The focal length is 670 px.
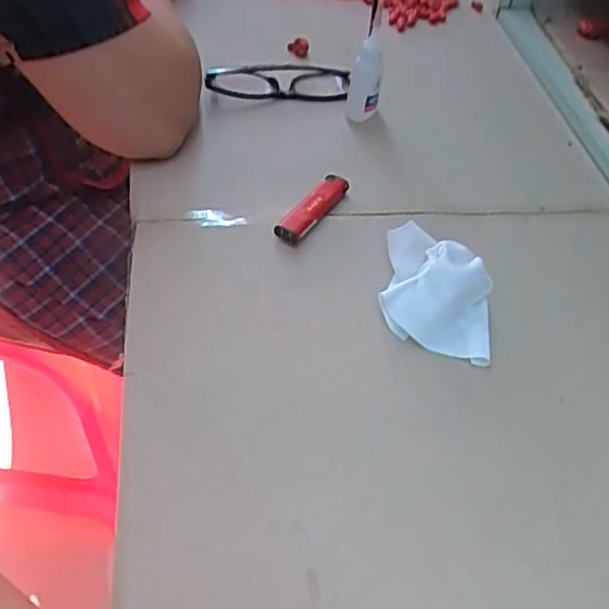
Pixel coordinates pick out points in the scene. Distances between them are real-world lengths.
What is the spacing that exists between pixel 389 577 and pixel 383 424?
80 mm

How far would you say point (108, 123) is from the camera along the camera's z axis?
1.599 ft

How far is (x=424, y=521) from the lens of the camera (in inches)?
12.86

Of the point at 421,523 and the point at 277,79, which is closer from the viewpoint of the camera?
the point at 421,523

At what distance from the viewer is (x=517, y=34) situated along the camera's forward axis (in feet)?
2.238

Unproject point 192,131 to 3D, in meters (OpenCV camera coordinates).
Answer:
(-0.084, -0.130, 0.503)

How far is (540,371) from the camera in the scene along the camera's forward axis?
39.6 centimetres

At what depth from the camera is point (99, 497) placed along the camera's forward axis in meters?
0.966

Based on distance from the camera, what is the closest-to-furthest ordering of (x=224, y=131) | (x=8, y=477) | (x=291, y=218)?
(x=291, y=218) < (x=224, y=131) < (x=8, y=477)

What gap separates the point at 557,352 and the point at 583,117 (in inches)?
10.37

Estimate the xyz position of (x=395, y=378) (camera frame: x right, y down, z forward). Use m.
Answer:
(0.052, 0.042, 0.382)

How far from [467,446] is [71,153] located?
460 millimetres

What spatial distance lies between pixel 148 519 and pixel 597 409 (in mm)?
251

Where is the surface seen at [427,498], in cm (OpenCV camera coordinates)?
(6.2, 9.7, 33.4)

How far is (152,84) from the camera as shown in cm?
46.5

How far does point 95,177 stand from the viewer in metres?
0.657

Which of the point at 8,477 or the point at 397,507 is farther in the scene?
the point at 8,477

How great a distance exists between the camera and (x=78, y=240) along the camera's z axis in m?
0.622

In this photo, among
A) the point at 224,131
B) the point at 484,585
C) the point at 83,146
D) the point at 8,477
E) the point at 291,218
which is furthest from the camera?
the point at 8,477

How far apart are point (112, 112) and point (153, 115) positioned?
0.029 m

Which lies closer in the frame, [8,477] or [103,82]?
[103,82]

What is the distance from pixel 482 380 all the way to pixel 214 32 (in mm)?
471

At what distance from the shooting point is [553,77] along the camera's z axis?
2.027 ft
